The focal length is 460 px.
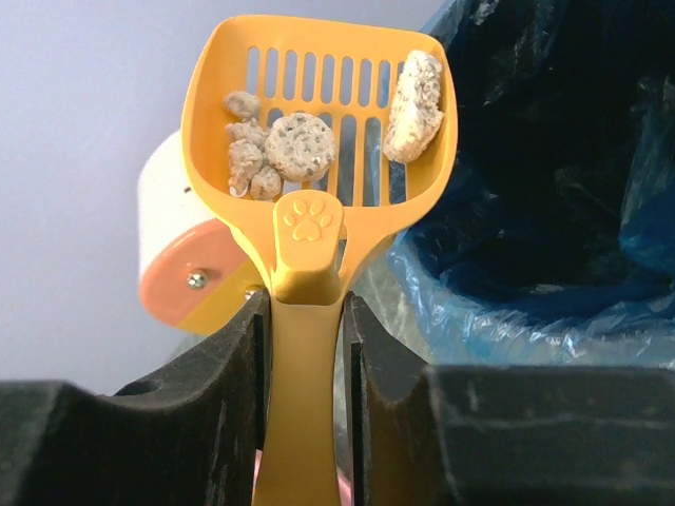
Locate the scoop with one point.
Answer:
(309, 227)

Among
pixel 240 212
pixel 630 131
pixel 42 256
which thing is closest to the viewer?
pixel 240 212

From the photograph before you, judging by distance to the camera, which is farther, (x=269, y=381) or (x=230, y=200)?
(x=230, y=200)

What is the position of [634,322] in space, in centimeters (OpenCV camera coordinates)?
(11.2, 2.6, 17.4)

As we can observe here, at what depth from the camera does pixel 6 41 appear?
1.453ft

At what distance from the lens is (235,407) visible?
0.091 metres

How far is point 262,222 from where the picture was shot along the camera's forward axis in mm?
148

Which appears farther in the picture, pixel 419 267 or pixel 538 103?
pixel 538 103

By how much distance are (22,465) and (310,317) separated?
9.9 cm

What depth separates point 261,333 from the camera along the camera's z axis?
12.2 centimetres

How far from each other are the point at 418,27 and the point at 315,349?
23.21 inches

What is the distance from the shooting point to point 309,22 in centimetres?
20.2

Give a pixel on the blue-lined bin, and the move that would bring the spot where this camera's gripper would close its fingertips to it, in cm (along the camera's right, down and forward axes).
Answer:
(560, 316), offset (10.3, 0.9, 4.6)

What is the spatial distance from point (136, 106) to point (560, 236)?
47.8 centimetres

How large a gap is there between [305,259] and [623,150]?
340 mm

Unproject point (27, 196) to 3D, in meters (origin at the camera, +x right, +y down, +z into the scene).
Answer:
(-0.388, -0.071, 0.562)

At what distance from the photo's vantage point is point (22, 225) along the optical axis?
1.924 ft

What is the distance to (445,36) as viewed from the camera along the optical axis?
0.270 meters

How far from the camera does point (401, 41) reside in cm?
20.3
